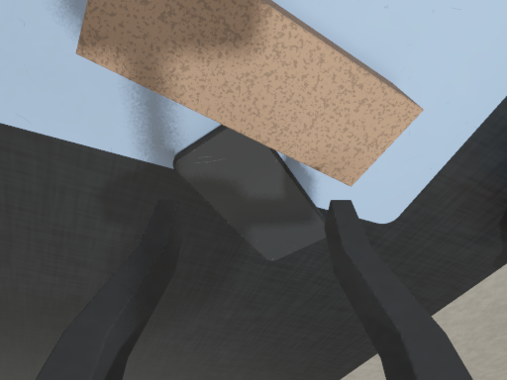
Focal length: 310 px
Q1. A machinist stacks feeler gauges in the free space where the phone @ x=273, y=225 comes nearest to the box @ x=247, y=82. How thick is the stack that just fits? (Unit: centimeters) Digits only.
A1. 0.5

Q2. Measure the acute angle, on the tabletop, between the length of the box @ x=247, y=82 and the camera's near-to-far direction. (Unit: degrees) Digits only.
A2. 56

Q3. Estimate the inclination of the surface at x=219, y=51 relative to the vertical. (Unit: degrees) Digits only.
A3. 90

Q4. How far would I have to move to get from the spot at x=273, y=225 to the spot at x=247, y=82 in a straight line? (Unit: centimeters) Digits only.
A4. 14.4

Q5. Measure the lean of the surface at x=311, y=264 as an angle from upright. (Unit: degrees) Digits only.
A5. 90

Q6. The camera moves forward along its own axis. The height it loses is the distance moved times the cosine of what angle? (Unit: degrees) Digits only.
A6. 39

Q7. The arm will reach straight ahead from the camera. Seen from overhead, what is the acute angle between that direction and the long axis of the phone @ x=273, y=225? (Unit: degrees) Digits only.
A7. 29

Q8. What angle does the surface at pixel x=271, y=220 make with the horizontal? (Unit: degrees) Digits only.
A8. 0

